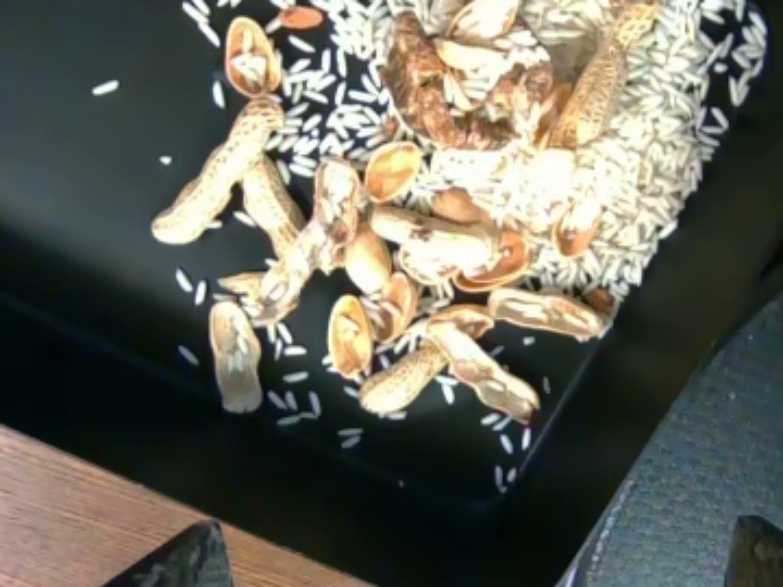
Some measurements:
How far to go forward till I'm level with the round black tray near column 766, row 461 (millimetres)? 108 millimetres.
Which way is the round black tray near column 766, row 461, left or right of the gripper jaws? Right.
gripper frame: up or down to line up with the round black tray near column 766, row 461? Down.
